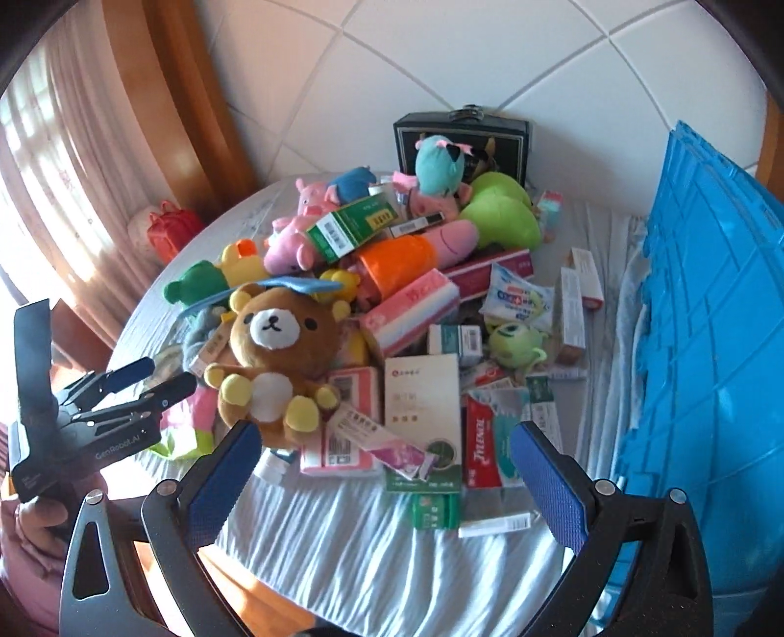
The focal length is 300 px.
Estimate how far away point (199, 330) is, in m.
0.40
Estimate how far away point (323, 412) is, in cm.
28.9
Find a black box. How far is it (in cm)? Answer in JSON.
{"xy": [504, 138], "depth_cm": 46.4}
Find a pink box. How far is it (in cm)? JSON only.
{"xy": [393, 326], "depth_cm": 31.7}
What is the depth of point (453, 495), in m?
0.25
